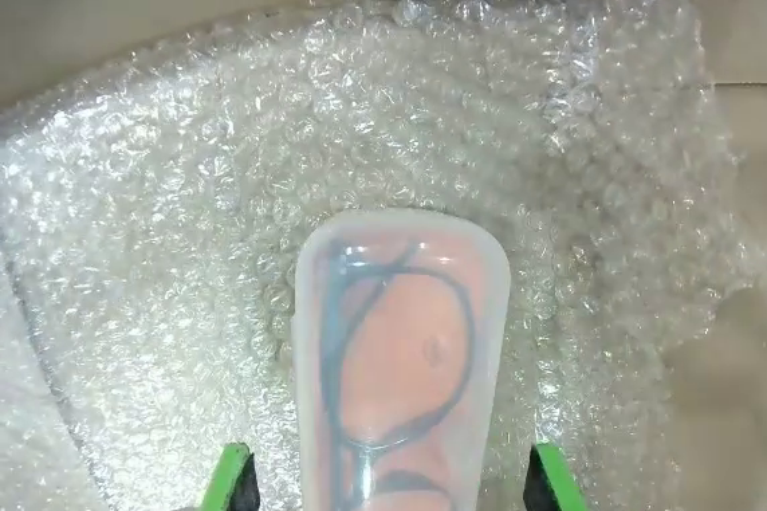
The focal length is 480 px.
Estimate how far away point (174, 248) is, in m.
0.138
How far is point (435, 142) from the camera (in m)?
0.137
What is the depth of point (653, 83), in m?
0.099
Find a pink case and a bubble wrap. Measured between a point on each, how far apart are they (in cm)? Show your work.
Pink case: at (401, 424), depth ~ 14.9 cm
Bubble wrap: at (604, 196), depth ~ 12.5 cm
Offset in the image plane ~ 8.9 cm
Depth offset = 14.9 - 12.5 = 2.4 cm
Distance = sqrt(offset in the image plane**2 + depth offset**2) = sqrt(8.9**2 + 2.4**2) = 9.2 cm
